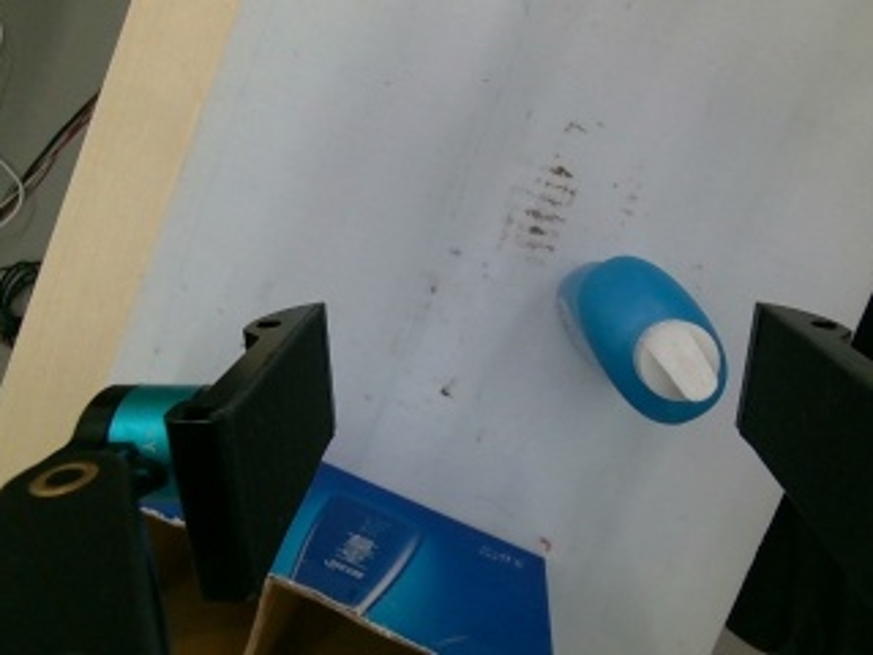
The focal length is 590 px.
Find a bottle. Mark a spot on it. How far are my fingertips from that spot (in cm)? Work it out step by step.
Where the fingertips would meet: at (536, 366), depth ≈ 11.4 cm
Bottle: at (645, 339), depth ≈ 24.7 cm
Forward = object depth − fingertip depth = 24.7 − 11.4 = 13.3 cm
Right of the fingertips ≈ 5.7 cm
Down from the fingertips ≈ -0.2 cm
Total distance = √(forward² + right² + down²) = √(13.3² + 5.7² + (-0.2)²) = 14.5 cm
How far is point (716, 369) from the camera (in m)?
0.239
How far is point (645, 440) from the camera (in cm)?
43.5
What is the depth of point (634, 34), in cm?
41.8
